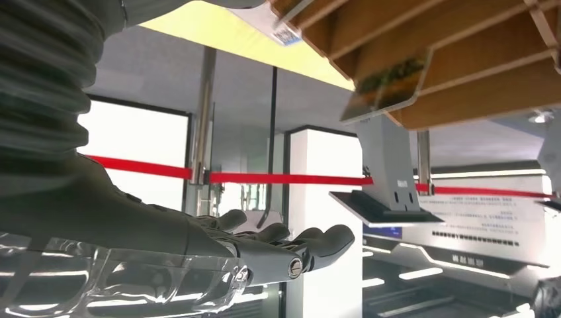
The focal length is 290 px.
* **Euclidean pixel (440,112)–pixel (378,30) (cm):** 8.0
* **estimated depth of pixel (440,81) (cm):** 17.4
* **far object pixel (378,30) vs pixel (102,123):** pixel (102,123)
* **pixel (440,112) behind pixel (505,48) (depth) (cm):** 4.9
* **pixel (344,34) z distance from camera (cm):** 18.0
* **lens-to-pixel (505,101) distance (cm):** 16.6
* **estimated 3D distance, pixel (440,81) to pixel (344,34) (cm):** 6.6
